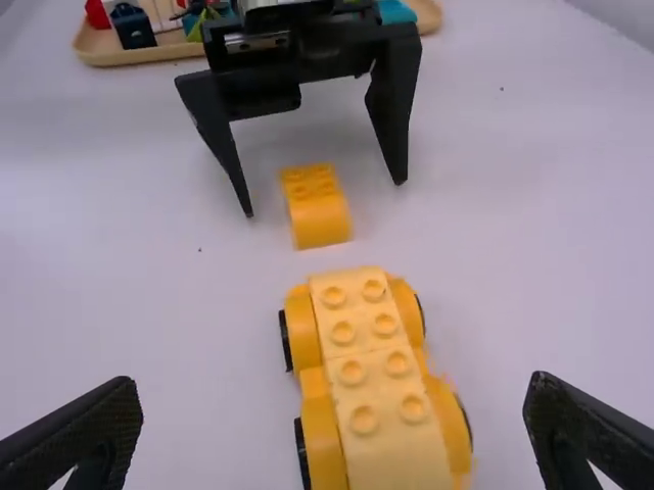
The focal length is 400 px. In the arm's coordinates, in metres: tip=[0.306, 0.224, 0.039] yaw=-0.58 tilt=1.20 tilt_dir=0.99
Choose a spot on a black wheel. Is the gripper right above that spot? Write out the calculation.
Black wheel: at (282, 315)
Going straight down, the gripper lands at: (330, 452)
Offset right in the picture ≈ -0.020 m
Offset up in the picture ≈ 0.056 m
Picture right, in the arm's axes = (cos(yaw), sin(yaw)) = (cos(-0.58), sin(-0.58)) = (0.836, -0.548)
Picture up, in the arm's axes = (-sin(yaw), cos(yaw)) = (0.548, 0.836)
Move = offset right × picture right + offset up × picture up = -0.020 × (0.836, -0.548) + 0.056 × (0.548, 0.836) = (0.014, 0.058) m
Goal = tip + move = (0.306, 0.224) + (0.014, 0.058) = (0.320, 0.282) m
Distance to move = √(0.014² + 0.058²) = 0.060 m
Lined up (within 0.02 m)? 0.060 ≥ 0.02, so no
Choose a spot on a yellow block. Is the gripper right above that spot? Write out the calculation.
Yellow block: at (321, 222)
Going straight down, the gripper lands at: (330, 452)
Offset right in the picture ≈ -0.005 m
Offset up in the picture ≈ 0.124 m
Picture right, in the arm's axes = (cos(yaw), sin(yaw)) = (cos(-0.58), sin(-0.58)) = (0.836, -0.548)
Picture up, in the arm's axes = (-sin(yaw), cos(yaw)) = (0.548, 0.836)
Move = offset right × picture right + offset up × picture up = -0.005 × (0.836, -0.548) + 0.124 × (0.548, 0.836) = (0.064, 0.106) m
Goal = tip + move = (0.306, 0.224) + (0.064, 0.106) = (0.370, 0.330) m
Distance to move = √(0.064² + 0.106²) = 0.124 m
Lined up (within 0.02 m)? 0.124 ≥ 0.02, so no
